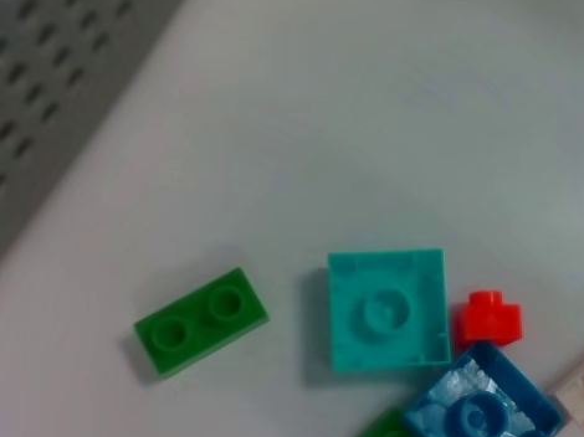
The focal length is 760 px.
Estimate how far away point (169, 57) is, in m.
0.219
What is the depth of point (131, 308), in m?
0.206
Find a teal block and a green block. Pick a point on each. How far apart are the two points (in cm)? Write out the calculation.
Teal block: at (388, 294), depth ≈ 20.6 cm
Green block: at (178, 335), depth ≈ 19.8 cm
Difference in the image plane ≈ 5.6 cm
Depth difference = 20.6 - 19.8 = 0.8 cm
Straight-line distance = sqrt(difference in the image plane^2 + depth difference^2) = sqrt(5.6^2 + 0.8^2) = 5.7 cm
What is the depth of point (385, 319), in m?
0.205
